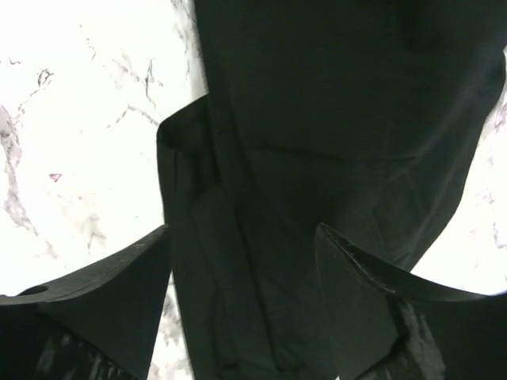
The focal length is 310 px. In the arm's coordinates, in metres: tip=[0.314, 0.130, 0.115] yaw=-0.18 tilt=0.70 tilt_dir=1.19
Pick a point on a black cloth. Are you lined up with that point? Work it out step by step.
Black cloth: at (342, 114)
Where the gripper would land, going straight down: (227, 196)
Error right in the picture ≈ 0.087 m
Error up in the picture ≈ 0.060 m
Picture right, in the arm's axes = (cos(yaw), sin(yaw)) = (cos(-0.18), sin(-0.18)) = (0.984, -0.179)
Picture up, in the arm's axes = (-sin(yaw), cos(yaw)) = (0.179, 0.984)
Move = error right · picture right + error up · picture up = 0.087 · (0.984, -0.179) + 0.060 · (0.179, 0.984) = (0.096, 0.043) m
Target = tip + move = (0.314, 0.130) + (0.096, 0.043) = (0.410, 0.173) m
Length of the move = √(0.096² + 0.043²) = 0.105 m
Lined up (within 0.02 m)? 0.105 ≥ 0.02, so no
